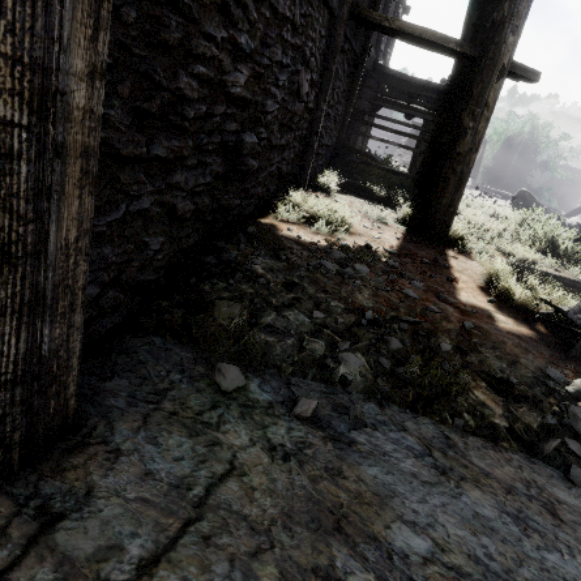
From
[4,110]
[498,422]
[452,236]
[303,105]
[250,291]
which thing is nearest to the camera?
[4,110]

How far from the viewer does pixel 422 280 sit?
4.15 m

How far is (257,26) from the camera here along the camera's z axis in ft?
9.50

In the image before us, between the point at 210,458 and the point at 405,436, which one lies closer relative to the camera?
the point at 210,458

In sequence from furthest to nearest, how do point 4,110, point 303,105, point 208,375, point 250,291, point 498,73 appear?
point 498,73 → point 303,105 → point 250,291 → point 208,375 → point 4,110

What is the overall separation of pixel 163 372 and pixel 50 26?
5.46 ft

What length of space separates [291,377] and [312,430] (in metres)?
0.47

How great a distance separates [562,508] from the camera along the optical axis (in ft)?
6.94

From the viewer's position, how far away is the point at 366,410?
7.92 ft

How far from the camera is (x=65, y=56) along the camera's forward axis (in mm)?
1107

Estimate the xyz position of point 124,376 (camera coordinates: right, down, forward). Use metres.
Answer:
(-0.83, 0.43, 2.17)

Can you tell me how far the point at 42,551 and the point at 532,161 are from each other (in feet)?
142

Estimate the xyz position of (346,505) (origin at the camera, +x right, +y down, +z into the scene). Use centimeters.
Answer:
(23, 87, 171)

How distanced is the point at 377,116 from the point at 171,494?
8.72 meters

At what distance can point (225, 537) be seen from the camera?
1.45 m

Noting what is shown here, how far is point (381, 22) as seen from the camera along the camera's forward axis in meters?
5.33

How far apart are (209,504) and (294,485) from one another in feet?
1.18

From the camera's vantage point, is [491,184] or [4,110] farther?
[491,184]

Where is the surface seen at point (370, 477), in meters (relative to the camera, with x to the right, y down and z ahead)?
(0.37, 0.84, 1.91)

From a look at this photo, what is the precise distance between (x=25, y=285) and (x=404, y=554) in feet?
5.21

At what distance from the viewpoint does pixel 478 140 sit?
17.6ft

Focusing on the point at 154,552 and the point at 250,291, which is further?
the point at 250,291

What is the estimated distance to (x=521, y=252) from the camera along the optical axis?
635 centimetres
